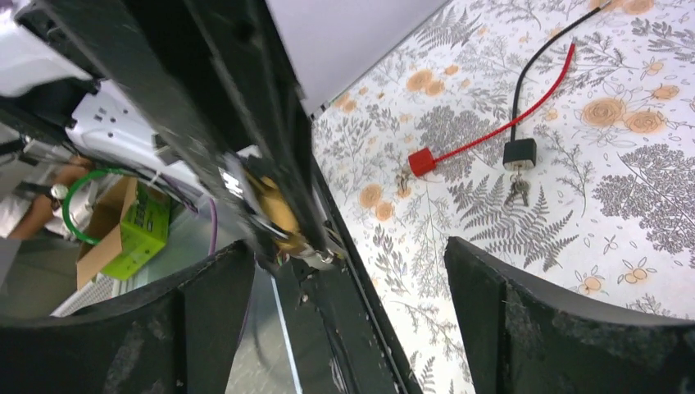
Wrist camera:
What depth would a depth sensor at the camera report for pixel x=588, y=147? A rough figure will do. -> It's about 38 centimetres away.
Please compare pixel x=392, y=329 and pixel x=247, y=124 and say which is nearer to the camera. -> That's pixel x=247, y=124.
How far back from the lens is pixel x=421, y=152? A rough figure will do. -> Estimated at 49 centimetres.
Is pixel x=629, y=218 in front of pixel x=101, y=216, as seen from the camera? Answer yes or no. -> yes
